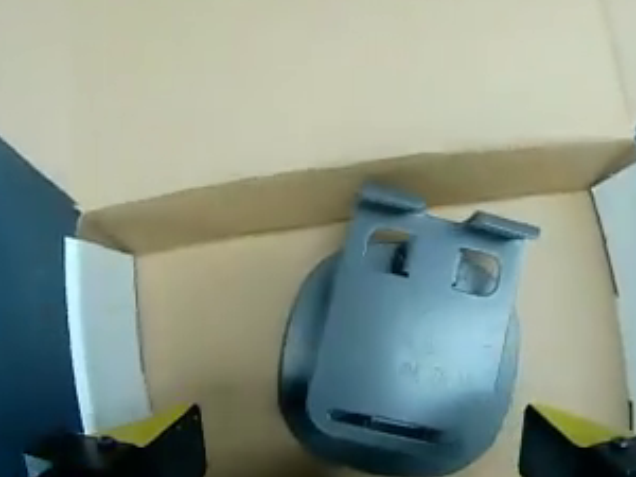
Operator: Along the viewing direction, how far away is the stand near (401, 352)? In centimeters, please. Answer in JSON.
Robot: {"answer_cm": 14}
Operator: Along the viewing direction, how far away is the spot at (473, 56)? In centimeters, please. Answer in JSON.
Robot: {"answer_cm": 13}
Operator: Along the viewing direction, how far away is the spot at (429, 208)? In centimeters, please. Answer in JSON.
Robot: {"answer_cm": 16}
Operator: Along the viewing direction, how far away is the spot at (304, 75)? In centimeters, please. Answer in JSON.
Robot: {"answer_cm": 13}
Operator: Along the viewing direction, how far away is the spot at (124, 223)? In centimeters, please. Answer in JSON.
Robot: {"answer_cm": 14}
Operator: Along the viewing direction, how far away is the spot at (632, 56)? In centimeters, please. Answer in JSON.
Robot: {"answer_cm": 12}
